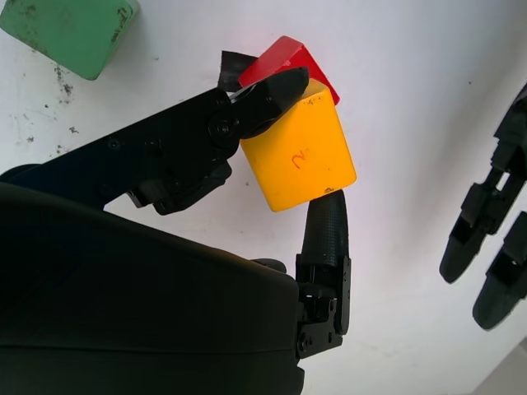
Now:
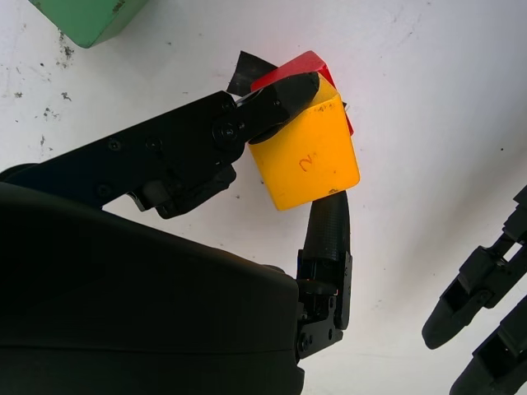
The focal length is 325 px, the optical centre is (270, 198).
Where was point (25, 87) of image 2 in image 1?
[35, 131]
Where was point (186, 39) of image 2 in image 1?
[171, 52]
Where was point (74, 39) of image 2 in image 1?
[81, 73]
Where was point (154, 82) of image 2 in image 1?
[150, 98]
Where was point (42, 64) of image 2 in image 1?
[46, 106]
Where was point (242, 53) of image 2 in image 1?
[223, 52]
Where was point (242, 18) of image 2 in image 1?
[217, 21]
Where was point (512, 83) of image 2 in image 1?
[466, 23]
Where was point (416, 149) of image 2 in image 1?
[395, 102]
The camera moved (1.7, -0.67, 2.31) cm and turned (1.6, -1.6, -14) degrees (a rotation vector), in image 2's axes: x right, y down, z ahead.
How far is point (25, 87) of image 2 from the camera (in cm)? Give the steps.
Same point in image 1: (35, 131)
Lens distortion: small
Corrected for the turn = (35, 131) rotated by (-1.6, 1.6, 14) degrees = (71, 89)
Parallax in x = 71 - 25 = 46 px
Pixels from centre = 71 - 270 = -199 px
Depth = (focal length * move right - pixels from centre * move ahead) / parallax = (325 * 1.7 - (-199) * 2.31) / 46 = (552.5 - (-459.69)) / 46 = 1012.19 / 46 = 22.0 cm
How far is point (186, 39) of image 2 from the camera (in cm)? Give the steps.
Same point in image 1: (171, 52)
Lens distortion: small
Corrected for the turn = (171, 52) rotated by (-1.6, 1.6, 14) degrees = (218, 46)
Parallax in x = 218 - 186 = 32 px
Pixels from centre = 218 - 270 = -52 px
Depth = (focal length * move right - pixels from centre * move ahead) / parallax = (325 * 1.7 - (-52) * 2.31) / 32 = (552.5 - (-120.12)) / 32 = 672.62 / 32 = 21.0 cm
